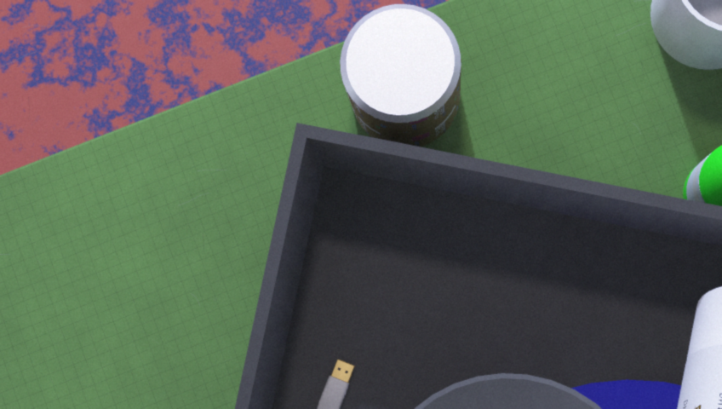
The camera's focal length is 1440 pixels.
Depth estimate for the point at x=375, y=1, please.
About 189.5 centimeters.

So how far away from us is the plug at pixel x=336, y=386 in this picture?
About 95.2 centimeters.

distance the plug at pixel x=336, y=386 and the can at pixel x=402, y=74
About 21.8 centimeters.

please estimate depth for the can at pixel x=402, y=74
About 87.5 centimeters.

